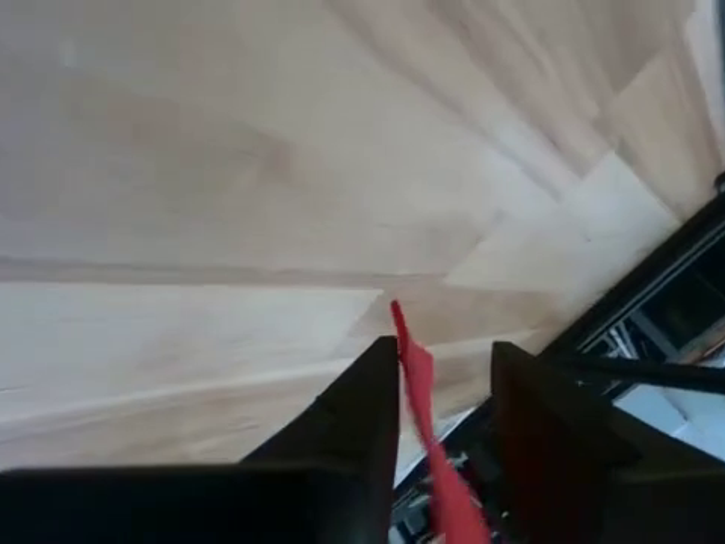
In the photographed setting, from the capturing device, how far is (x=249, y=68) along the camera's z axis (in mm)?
86

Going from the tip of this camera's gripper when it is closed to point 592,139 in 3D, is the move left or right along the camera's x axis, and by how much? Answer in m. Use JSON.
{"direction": "right", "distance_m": 0.069}

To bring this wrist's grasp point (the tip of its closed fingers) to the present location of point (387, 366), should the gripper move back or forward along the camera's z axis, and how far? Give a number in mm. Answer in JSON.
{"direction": "back", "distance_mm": 21}

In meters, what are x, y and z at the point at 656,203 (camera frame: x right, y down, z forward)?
(0.190, -0.045, 0.301)

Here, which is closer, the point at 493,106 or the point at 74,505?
the point at 74,505

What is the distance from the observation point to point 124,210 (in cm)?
9.5

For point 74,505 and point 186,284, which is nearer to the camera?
point 74,505

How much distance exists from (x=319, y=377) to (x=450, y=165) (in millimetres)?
112

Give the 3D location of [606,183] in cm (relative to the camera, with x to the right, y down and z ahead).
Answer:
(11.6, -4.2, 22.3)

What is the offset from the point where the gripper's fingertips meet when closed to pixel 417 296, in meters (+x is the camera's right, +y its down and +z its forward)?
(0.004, -0.009, 0.095)

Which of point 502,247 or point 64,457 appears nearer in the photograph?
point 64,457

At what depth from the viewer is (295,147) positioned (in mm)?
105

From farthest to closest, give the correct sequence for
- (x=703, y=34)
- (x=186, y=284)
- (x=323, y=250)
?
(x=703, y=34)
(x=323, y=250)
(x=186, y=284)

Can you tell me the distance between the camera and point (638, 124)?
0.192 meters

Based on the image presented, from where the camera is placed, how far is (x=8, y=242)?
3.45 inches

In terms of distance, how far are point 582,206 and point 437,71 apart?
0.150m

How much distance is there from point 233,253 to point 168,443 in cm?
9.8

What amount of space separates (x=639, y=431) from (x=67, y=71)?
3.71 inches

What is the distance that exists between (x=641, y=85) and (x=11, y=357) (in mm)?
203

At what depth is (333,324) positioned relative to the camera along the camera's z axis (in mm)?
179

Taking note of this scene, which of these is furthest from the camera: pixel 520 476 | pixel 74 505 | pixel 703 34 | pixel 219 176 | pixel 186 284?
pixel 703 34

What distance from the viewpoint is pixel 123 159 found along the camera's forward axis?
0.087m

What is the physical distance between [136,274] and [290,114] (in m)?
0.048

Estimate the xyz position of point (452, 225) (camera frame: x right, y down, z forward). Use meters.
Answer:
(0.032, -0.016, 0.172)

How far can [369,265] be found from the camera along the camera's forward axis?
0.530 ft

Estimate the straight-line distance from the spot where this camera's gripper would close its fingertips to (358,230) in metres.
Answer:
0.051

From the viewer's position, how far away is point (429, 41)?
0.102 metres
